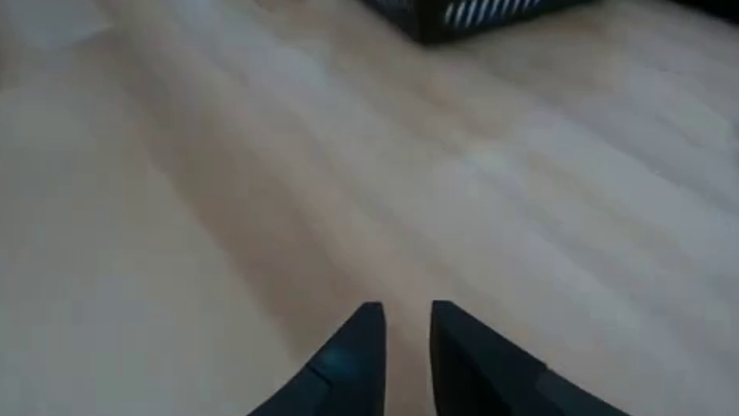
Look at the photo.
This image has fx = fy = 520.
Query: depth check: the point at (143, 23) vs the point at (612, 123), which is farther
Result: The farther one is the point at (143, 23).
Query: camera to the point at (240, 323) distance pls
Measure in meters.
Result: I'd say 0.142 meters.
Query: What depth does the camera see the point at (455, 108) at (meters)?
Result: Its depth is about 0.216 meters.
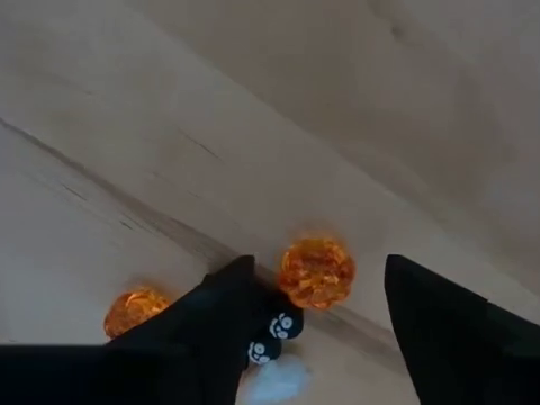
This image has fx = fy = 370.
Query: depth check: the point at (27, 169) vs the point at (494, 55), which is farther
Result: The farther one is the point at (27, 169).
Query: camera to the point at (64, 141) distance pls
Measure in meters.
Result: I'd say 0.105 meters.
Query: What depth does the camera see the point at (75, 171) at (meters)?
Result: Its depth is about 0.109 meters.
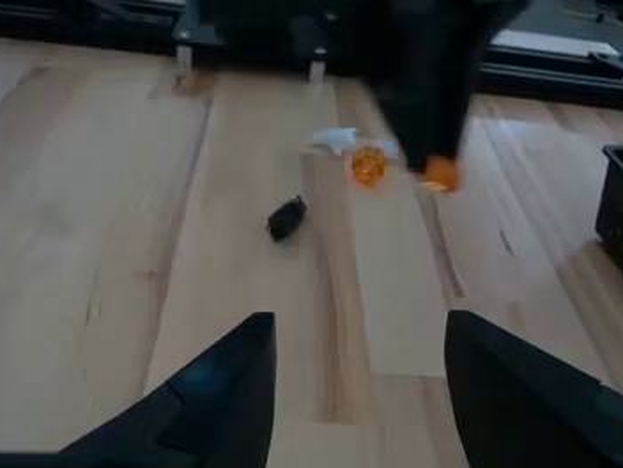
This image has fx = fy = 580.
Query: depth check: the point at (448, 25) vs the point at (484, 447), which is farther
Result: The farther one is the point at (448, 25).
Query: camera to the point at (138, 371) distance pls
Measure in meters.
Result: I'd say 0.230 meters.
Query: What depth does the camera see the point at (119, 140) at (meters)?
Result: Its depth is about 0.362 meters.
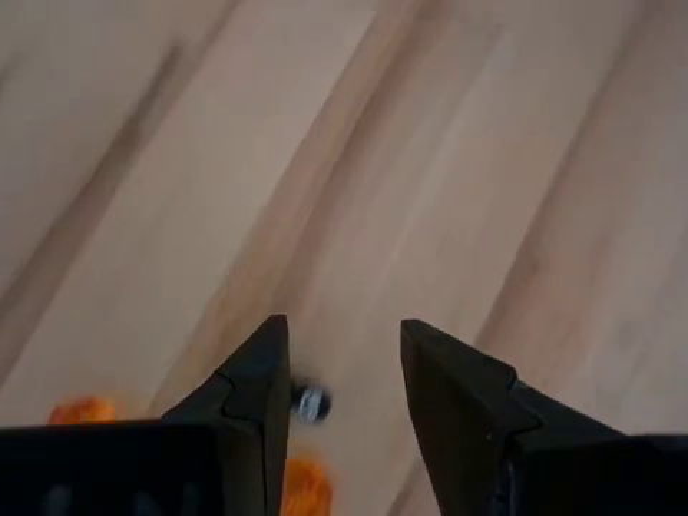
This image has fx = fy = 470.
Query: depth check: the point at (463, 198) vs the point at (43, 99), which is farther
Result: The farther one is the point at (463, 198).
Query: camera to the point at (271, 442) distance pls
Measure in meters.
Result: I'd say 0.076 meters.
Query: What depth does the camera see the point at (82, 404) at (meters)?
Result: Its depth is about 0.139 meters.
